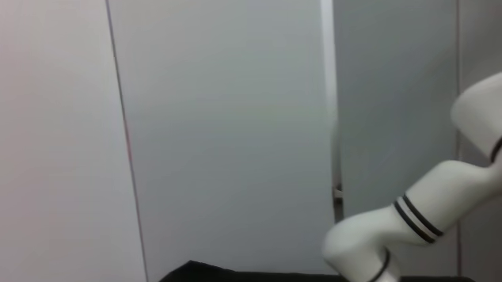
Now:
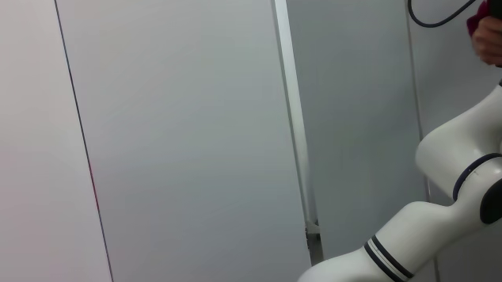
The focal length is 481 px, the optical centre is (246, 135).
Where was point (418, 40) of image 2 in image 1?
[466, 4]
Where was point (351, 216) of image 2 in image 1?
[376, 179]
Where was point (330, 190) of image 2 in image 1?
[357, 152]
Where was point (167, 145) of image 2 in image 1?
[198, 92]
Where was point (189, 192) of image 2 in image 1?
[217, 140]
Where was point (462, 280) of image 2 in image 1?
[484, 250]
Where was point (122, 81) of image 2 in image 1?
[157, 23]
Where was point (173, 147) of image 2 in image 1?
[204, 95]
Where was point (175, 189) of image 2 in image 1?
[203, 137]
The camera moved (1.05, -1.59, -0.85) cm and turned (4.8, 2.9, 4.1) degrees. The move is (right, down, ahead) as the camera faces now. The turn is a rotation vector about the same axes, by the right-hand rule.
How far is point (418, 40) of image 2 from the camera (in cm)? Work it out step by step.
In image 1: (466, 4)
Lens distortion: small
Corrected for the turn = (466, 4) rotated by (-4.8, -2.9, -4.1) degrees = (425, 35)
Disparity in x = 425 - 418 = 7 px, too small to triangulate
Depth by eye: about 131.2 cm
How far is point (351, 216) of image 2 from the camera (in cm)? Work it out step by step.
In image 1: (376, 179)
Lens distortion: small
Corrected for the turn = (376, 179) rotated by (-4.8, -2.9, -4.1) degrees = (356, 211)
Disparity in x = 356 - 351 = 5 px, too small to triangulate
Depth by eye: about 149.3 cm
